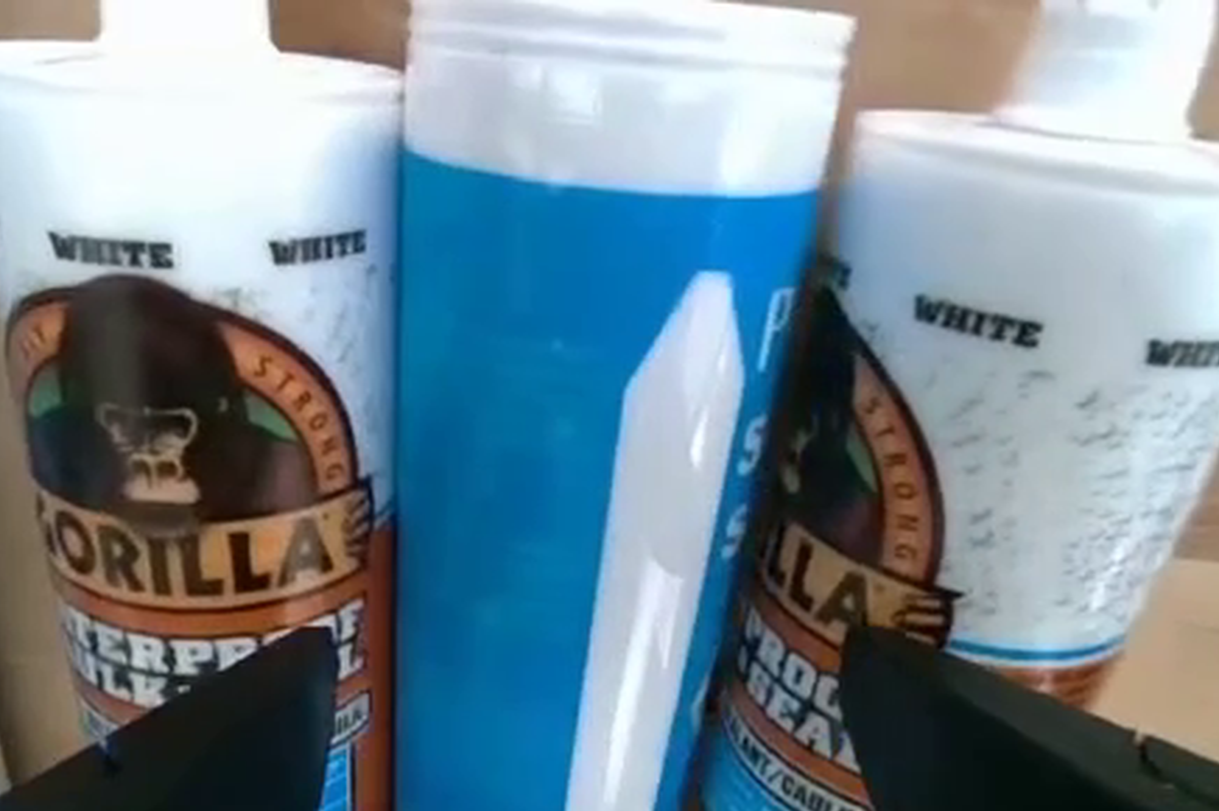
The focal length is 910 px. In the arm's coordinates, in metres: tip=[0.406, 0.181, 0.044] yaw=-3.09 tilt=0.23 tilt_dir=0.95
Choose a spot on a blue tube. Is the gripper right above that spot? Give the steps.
Blue tube: at (591, 560)
Spot straight below the gripper: (607, 653)
Error right in the image ~ -0.002 m
Error up in the image ~ 0.013 m
Image right, in the arm's axes = (cos(yaw), sin(yaw)) = (cos(-3.09), sin(-3.09)) = (-0.999, -0.052)
Image up, in the arm's axes = (-sin(yaw), cos(yaw)) = (0.052, -0.999)
Move = error right * image right + error up * image up = -0.002 * (-0.999, -0.052) + 0.013 * (0.052, -0.999) = (0.003, -0.013) m
Goal = tip + move = (0.406, 0.181) + (0.003, -0.013) = (0.409, 0.168) m
Distance to move = sqrt(0.003**2 + (-0.013)**2) = 0.013 m
Lined up (within 0.02 m)? 0.013 < 0.02, so yes
